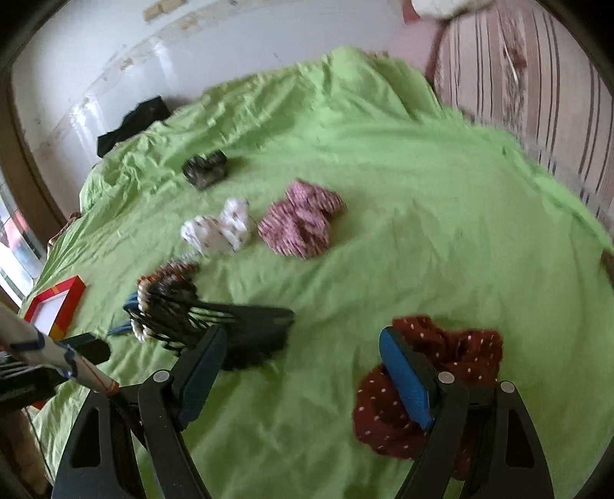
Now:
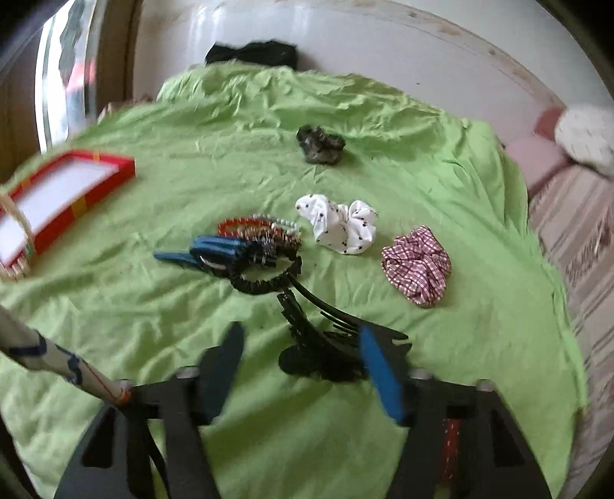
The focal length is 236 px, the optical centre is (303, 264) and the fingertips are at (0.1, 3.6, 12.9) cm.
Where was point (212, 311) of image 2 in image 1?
[151, 357]
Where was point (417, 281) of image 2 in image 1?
[290, 239]
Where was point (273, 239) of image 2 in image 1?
[174, 276]
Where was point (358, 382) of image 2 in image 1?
[265, 364]
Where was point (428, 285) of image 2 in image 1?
[303, 236]
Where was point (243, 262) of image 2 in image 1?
[154, 309]
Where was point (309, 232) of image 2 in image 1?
[200, 253]
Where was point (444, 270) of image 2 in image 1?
[329, 208]
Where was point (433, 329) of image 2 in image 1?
[332, 275]
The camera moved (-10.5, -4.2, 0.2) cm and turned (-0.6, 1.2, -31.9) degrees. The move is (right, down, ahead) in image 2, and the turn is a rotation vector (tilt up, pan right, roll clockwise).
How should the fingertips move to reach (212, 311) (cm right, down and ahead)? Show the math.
Same point in image 1: (151, 357)
Lens distortion: too large to triangulate
Depth by eye ≈ 17.0 cm
Right of the camera ≈ -7.0 cm
Down from the camera ≈ 3.6 cm
Offset = (right, down, depth) - fingertips = (-7.0, 3.6, 17.0) - (0.1, 3.6, 12.9) = (-7.1, 0.0, 4.1) cm
Between the fingers? no
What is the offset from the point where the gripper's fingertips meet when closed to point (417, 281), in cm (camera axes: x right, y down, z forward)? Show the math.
Same point in image 1: (290, 239)
Lens distortion: too large to triangulate
Depth by eye ≈ 19.5 cm
Right of the camera ≈ 10.3 cm
Down from the camera ≈ 1.5 cm
Offset = (right, down, depth) - fingertips = (10.3, 1.5, 19.5) - (0.1, 3.6, 12.9) = (10.2, -2.1, 6.6) cm
Between the fingers? no
